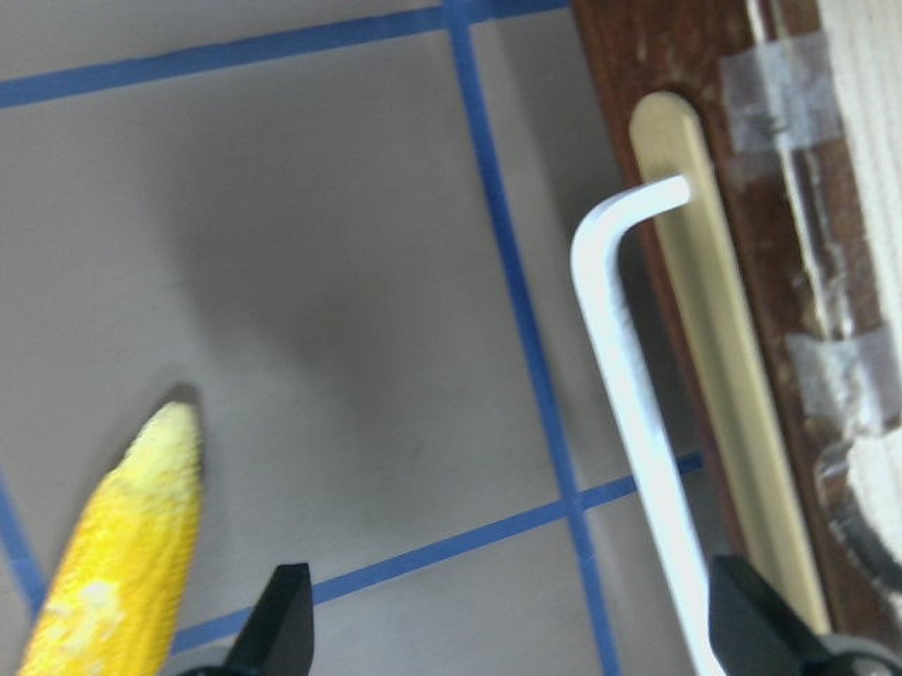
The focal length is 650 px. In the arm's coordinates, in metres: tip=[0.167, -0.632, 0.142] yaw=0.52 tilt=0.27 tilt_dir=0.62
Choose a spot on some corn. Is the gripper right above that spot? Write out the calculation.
Corn: pixel (110, 609)
Where the gripper would land: (397, 437)
Gap right in the image ≈ -0.118 m
Gap up in the image ≈ -0.050 m
Image right, in the arm's axes = (cos(yaw), sin(yaw)) = (cos(0.52), sin(0.52)) = (0.868, 0.497)
Image up, in the arm's axes = (-sin(yaw), cos(yaw)) = (-0.497, 0.868)
Move = gap right × image right + gap up × image up = -0.118 × (0.868, 0.497) + (-0.050) × (-0.497, 0.868) = (-0.078, -0.102) m
New position = tip + move = (0.167, -0.632) + (-0.078, -0.102) = (0.089, -0.734) m
Length of the move = √((-0.078)² + (-0.102)²) = 0.128 m
Lined up (within 0.02 m)? 0.128 ≥ 0.02, so no
